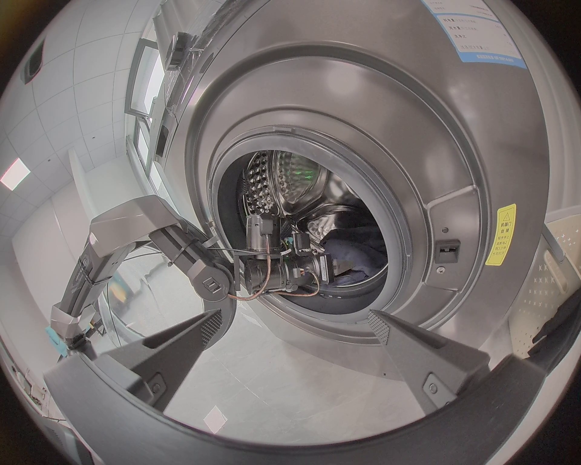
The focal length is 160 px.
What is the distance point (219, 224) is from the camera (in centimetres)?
28.9

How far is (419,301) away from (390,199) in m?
0.128

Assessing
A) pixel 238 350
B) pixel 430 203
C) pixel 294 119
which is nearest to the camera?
pixel 430 203

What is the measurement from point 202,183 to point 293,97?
0.723 ft

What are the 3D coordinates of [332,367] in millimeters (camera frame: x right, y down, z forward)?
(134, 442, 400)

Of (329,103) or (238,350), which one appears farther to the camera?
(238,350)

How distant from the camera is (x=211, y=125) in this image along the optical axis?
16.7cm

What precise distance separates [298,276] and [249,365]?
557mm

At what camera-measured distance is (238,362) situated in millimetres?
525

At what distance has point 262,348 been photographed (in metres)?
0.562

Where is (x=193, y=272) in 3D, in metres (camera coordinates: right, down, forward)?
(-0.134, 0.056, 0.192)

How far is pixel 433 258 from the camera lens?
0.361 feet

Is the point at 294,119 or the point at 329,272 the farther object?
the point at 329,272

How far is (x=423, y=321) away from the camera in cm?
14.4

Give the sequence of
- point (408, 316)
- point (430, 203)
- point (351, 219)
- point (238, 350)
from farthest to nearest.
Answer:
point (238, 350) > point (351, 219) > point (408, 316) > point (430, 203)

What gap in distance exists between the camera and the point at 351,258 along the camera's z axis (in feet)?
1.081

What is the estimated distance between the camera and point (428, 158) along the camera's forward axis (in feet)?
0.259

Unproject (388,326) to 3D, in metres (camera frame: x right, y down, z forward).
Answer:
(0.055, 0.053, 0.071)

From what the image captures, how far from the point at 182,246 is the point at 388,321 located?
24.0 cm

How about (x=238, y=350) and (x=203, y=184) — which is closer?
(x=203, y=184)

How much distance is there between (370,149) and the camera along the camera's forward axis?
0.331 feet

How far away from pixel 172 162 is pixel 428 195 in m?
0.407

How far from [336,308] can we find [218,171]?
0.297 m
